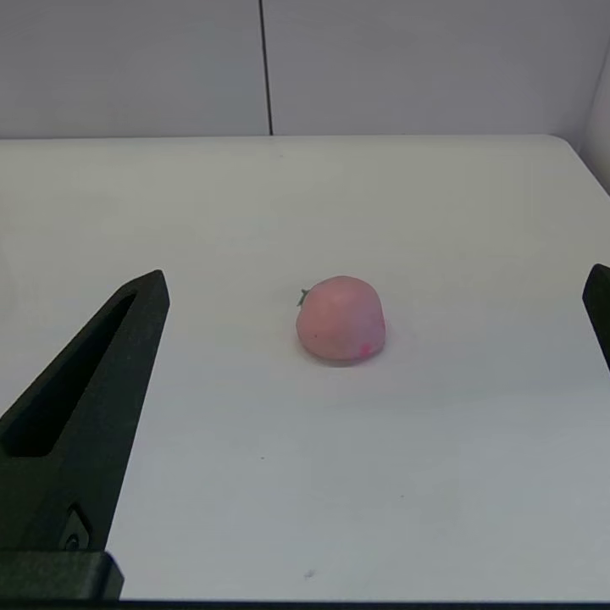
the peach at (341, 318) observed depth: 33.9 cm.
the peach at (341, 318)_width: 5.7 cm.
